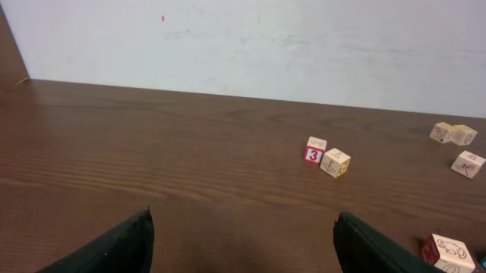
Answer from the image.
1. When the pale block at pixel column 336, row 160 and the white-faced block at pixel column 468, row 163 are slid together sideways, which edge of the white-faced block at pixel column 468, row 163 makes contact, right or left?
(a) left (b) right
(a) left
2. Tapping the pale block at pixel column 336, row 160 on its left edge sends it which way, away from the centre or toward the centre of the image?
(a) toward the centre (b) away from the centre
(b) away from the centre
